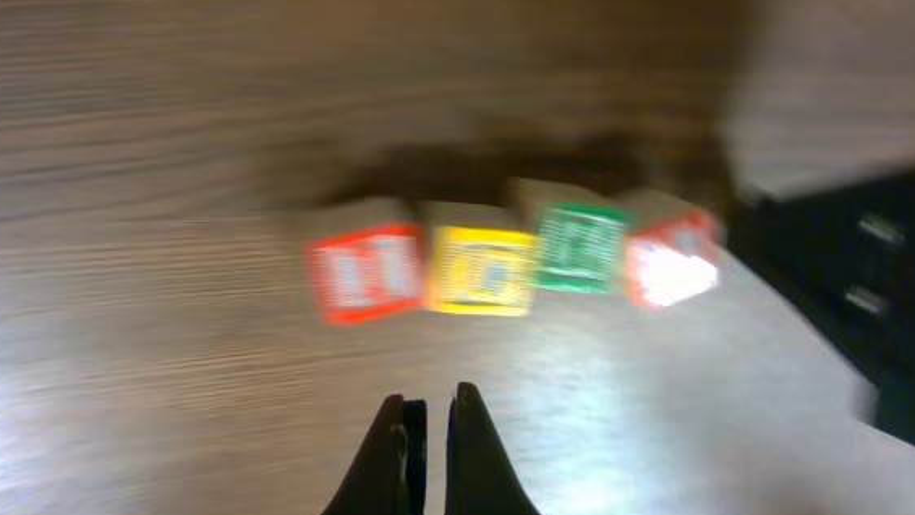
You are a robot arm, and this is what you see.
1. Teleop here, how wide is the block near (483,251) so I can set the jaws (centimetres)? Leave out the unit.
3.3
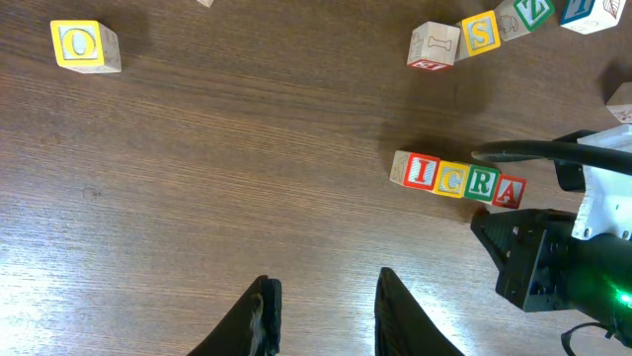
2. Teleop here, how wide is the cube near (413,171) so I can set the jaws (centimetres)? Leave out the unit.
3.9
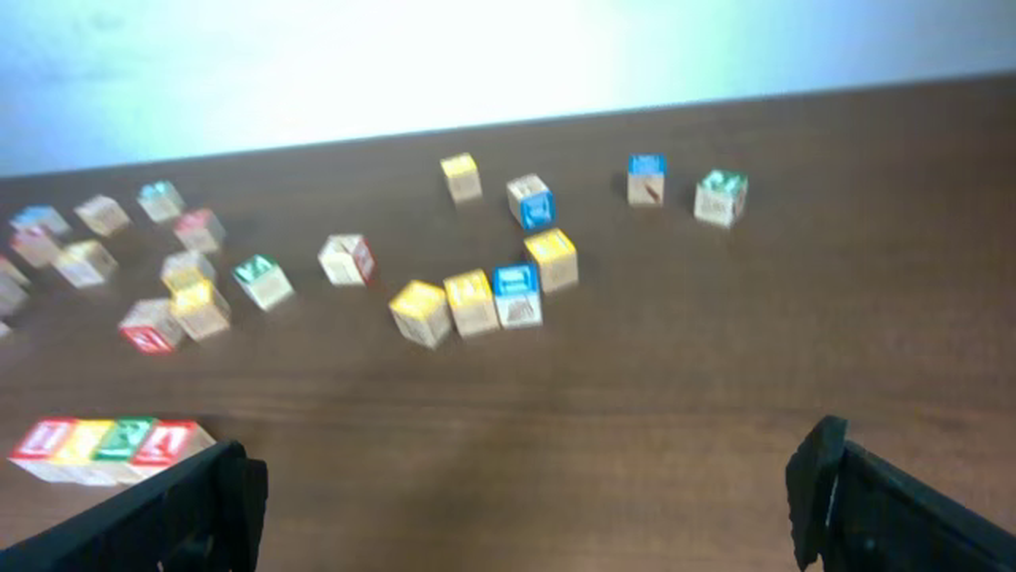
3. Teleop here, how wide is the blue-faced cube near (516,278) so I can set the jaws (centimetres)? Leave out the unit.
3.0
